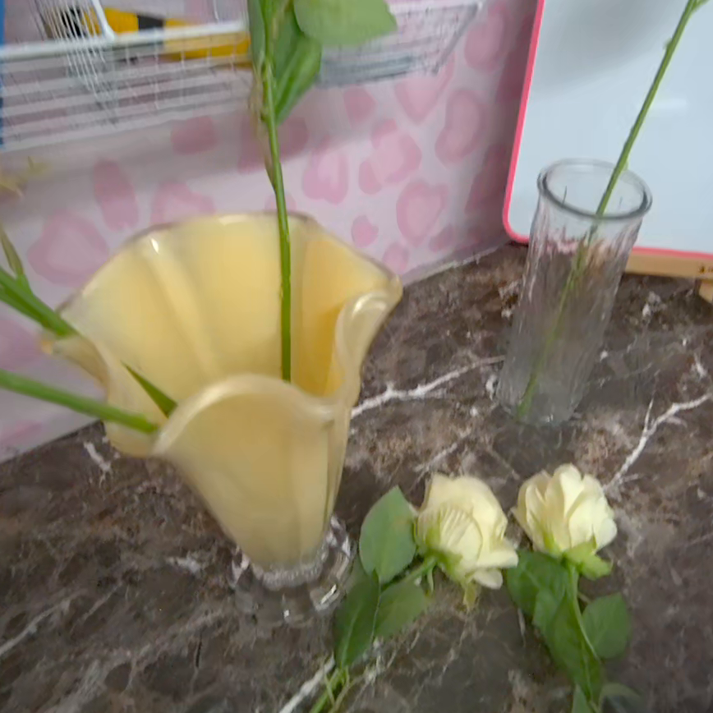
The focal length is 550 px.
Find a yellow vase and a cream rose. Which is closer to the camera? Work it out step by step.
Yellow vase: pixel (175, 311), depth ≈ 28.0 cm
Cream rose: pixel (460, 526), depth ≈ 37.1 cm
Comparison: 28.0 < 37.1
Closer to the camera: yellow vase
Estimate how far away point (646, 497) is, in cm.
45.7
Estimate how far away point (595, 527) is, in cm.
38.9
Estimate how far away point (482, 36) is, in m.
0.540
